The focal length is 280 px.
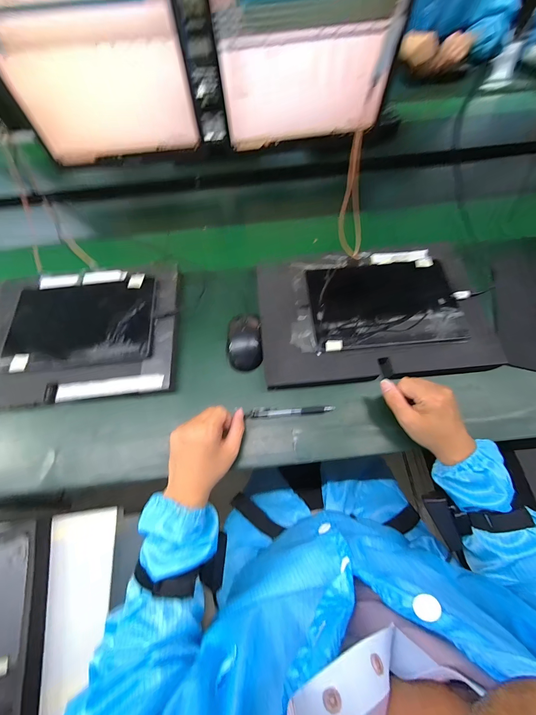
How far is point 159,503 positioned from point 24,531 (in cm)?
30.1

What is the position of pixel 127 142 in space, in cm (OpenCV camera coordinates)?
(-31.9, -48.6, 62.4)

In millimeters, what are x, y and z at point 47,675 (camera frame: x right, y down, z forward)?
(-326, 471, 409)

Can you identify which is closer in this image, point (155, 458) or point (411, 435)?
point (411, 435)

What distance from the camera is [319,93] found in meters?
0.574

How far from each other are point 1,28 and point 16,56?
0.033 metres

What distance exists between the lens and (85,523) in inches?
20.69

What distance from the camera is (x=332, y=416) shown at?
0.436 metres

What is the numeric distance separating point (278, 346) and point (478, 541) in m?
0.381

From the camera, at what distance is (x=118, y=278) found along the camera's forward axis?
522 mm

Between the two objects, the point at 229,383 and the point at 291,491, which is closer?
the point at 229,383

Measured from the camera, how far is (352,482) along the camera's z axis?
1.794 ft

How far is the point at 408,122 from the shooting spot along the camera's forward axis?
1016 mm

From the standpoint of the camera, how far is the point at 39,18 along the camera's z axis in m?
0.463

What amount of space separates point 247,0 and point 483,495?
82.9 centimetres

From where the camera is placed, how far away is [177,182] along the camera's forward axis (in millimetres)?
708

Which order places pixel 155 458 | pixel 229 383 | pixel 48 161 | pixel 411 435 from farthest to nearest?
pixel 48 161, pixel 229 383, pixel 155 458, pixel 411 435

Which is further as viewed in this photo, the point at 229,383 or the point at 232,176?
the point at 232,176

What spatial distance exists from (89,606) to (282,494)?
1.241 feet

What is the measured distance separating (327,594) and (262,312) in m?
0.389

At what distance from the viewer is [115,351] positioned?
1.532 feet

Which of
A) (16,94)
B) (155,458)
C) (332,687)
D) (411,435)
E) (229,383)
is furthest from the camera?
(16,94)

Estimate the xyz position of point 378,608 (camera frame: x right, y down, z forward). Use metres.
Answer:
(0.106, 0.240, 0.264)
